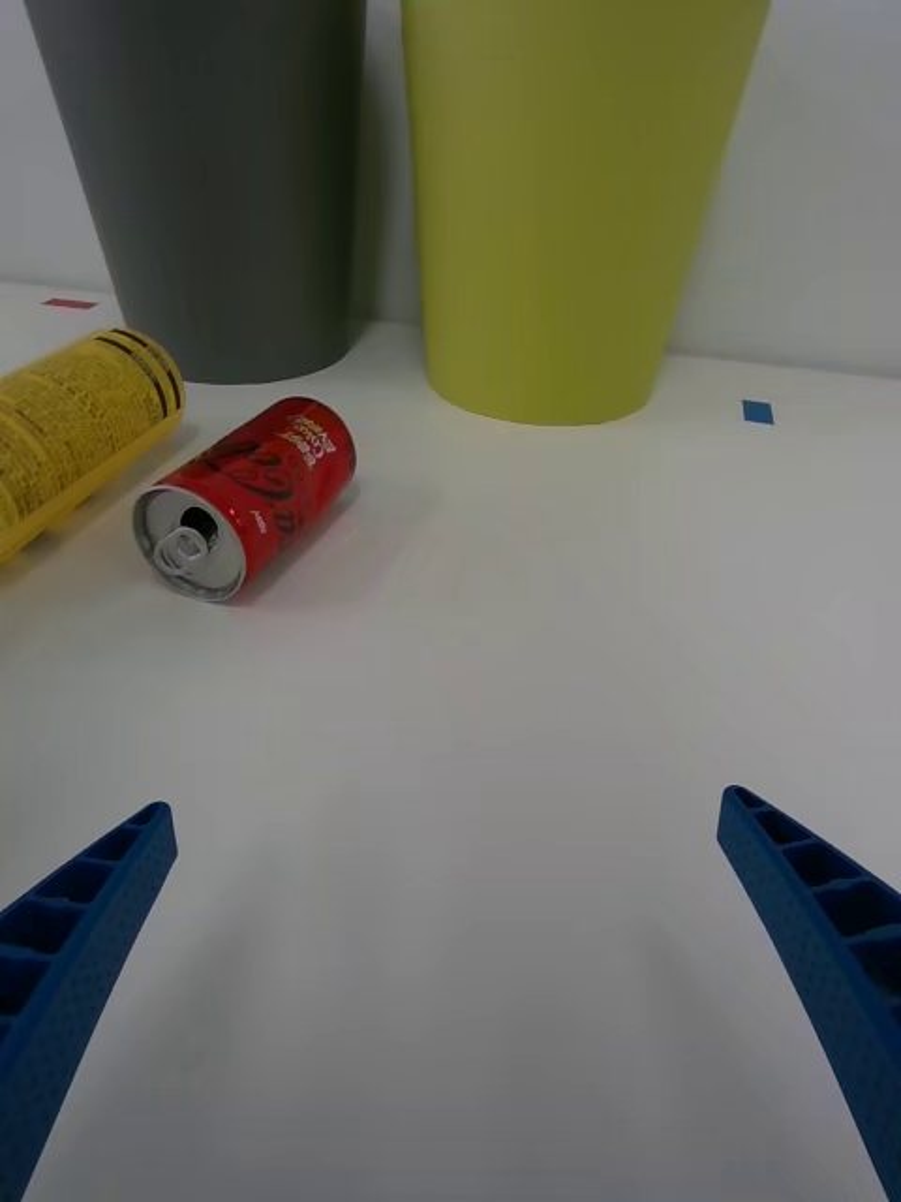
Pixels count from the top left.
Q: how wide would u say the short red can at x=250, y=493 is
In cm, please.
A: Looks like 5.2 cm.
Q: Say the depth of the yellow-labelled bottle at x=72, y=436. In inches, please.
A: Its depth is about 12.9 in.
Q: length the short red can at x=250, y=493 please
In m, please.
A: Approximately 0.110 m.
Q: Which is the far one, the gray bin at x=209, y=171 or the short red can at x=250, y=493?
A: The gray bin, it's more distant.
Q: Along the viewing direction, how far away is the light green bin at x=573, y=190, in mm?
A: I'd say 370 mm.
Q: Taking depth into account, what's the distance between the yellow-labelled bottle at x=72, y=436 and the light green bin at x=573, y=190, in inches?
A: I get 10.7 in.
